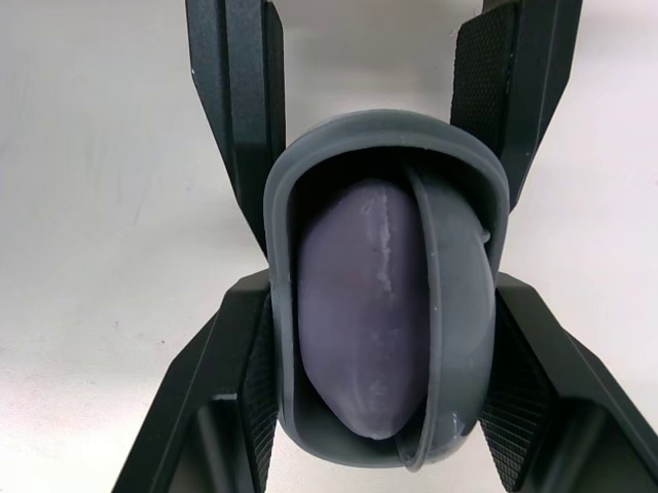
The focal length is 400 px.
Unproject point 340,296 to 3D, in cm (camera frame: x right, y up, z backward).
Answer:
(0.1, -0.7, -6.0)

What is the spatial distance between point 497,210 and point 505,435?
3.8 cm

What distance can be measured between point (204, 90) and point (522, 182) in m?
0.06

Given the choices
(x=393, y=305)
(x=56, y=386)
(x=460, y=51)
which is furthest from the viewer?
(x=56, y=386)

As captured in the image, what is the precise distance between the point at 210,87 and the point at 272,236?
0.097 ft

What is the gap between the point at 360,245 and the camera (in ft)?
0.19

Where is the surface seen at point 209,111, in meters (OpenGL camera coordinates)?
(-0.022, 0.025, -0.072)

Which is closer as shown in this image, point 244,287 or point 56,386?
point 244,287

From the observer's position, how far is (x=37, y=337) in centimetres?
14.9

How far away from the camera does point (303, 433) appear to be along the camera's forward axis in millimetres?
72

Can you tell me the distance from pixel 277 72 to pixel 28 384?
0.504ft

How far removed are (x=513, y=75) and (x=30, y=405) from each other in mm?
189

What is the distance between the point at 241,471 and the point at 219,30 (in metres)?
0.07

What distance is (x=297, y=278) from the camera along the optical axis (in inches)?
2.64

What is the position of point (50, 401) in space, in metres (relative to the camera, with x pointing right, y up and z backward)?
(-0.106, -0.058, -0.150)

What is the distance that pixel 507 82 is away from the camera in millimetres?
75

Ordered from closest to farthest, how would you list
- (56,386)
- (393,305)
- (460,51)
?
(393,305) < (460,51) < (56,386)

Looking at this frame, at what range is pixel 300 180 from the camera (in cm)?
6.8

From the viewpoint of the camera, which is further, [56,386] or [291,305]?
[56,386]

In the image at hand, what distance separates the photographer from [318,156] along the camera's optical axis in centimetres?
6.5

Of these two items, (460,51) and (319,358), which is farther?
(460,51)

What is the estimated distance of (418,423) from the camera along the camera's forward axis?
0.209ft

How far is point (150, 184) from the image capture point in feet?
0.49
